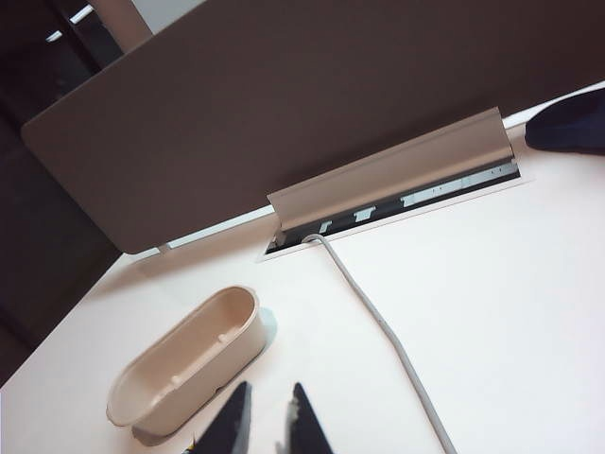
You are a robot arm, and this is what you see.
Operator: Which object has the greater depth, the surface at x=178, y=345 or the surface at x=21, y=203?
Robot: the surface at x=21, y=203
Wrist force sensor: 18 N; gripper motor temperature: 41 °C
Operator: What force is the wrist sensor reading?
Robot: 18 N
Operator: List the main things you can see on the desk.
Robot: An oval container, a cable, and a dark object at the right edge
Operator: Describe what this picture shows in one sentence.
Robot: A tilted view of a white desk with an empty beige oval container, a grey cable coming out of an open cable slot, and a dark panel behind, with the dark gripper tips at the bottom.
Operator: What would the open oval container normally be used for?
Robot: It is normally used for holding small items.
